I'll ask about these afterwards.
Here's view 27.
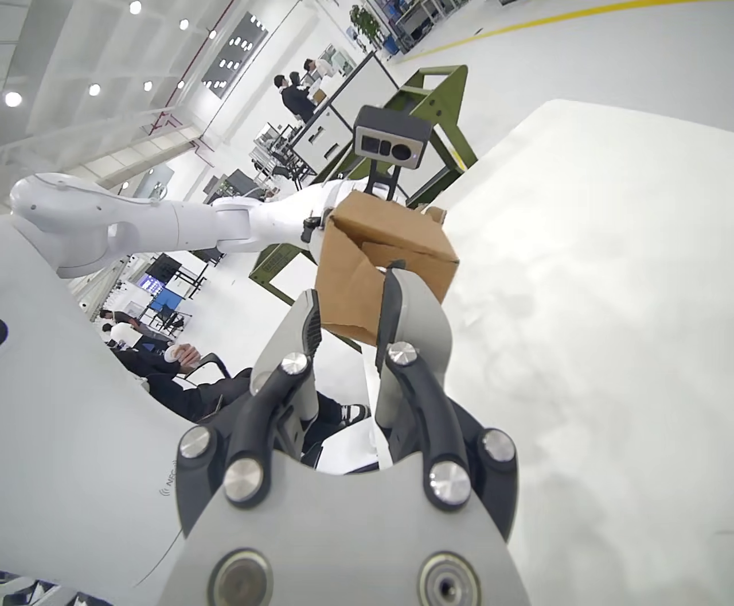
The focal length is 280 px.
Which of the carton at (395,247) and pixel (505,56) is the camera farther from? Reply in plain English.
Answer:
Pixel (505,56) is farther.
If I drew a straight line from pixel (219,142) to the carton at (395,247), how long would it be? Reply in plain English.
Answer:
That's roughly 6.91m.
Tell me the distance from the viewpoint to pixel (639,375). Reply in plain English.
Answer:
Around 0.23m.
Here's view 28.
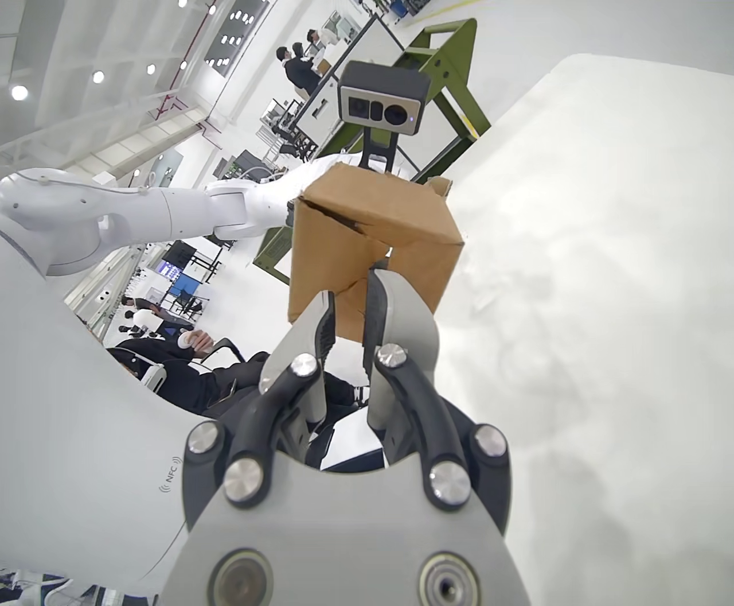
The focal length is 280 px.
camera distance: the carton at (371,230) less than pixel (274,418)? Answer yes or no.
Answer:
no
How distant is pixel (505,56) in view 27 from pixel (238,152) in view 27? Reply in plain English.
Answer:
roughly 5.23m
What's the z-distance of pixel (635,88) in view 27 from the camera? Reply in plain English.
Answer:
Its depth is about 1.17m.
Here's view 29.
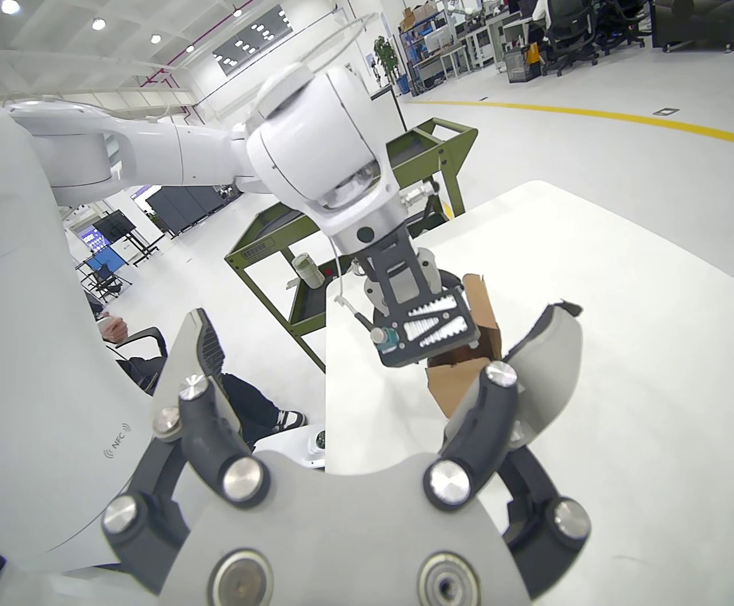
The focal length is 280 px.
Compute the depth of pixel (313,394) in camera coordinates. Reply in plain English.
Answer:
1.27m from the camera.
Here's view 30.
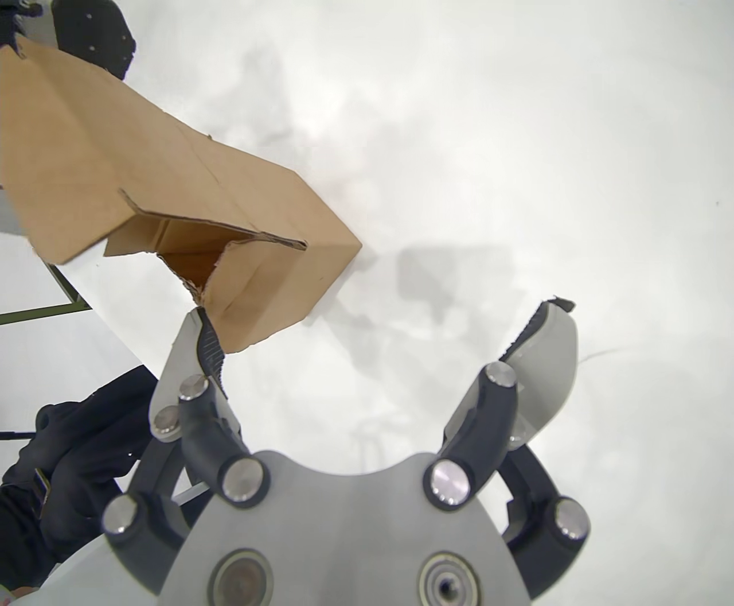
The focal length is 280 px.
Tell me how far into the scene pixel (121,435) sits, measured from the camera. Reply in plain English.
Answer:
About 0.72m from the camera.
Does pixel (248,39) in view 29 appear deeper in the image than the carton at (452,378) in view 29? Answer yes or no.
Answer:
yes
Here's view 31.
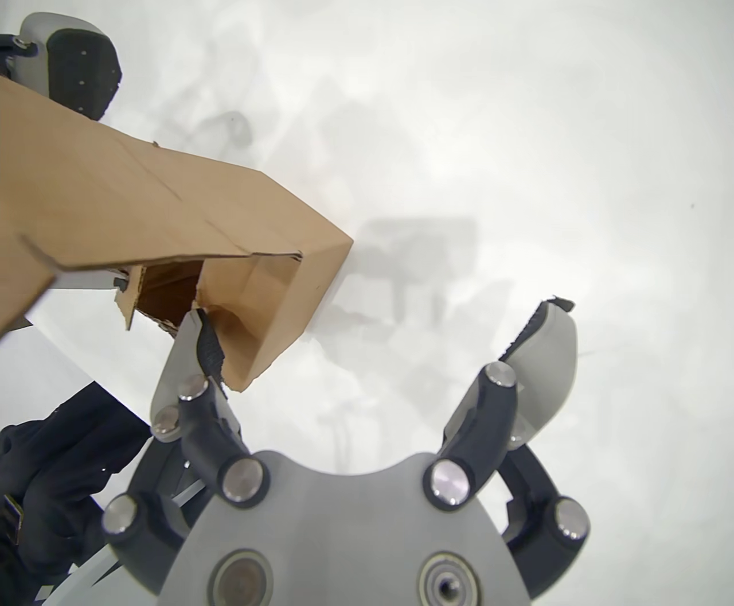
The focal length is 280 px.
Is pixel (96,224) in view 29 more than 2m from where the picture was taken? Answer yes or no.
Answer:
yes
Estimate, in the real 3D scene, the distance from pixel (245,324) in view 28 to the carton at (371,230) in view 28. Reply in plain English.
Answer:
Around 3.06m, point to point.
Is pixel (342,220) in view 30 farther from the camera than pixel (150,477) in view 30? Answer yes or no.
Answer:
yes
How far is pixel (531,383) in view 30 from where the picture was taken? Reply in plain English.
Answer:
Looks like 0.08m.
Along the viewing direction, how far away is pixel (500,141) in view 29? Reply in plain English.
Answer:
Pixel (500,141) in view 29 sits about 2.46m away.
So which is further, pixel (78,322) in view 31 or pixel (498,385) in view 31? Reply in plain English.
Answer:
It would be pixel (78,322) in view 31.
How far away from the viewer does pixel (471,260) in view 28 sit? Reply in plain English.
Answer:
Close to 0.43m.
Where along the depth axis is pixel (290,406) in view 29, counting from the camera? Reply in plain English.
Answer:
The camera is 1.28m from pixel (290,406) in view 29.
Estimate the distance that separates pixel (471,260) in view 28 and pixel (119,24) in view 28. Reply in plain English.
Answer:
Approximately 6.24m.
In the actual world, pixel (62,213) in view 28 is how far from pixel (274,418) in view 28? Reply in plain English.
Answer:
Close to 0.45m.
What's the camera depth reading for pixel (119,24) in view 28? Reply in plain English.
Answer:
Looks like 3.60m.
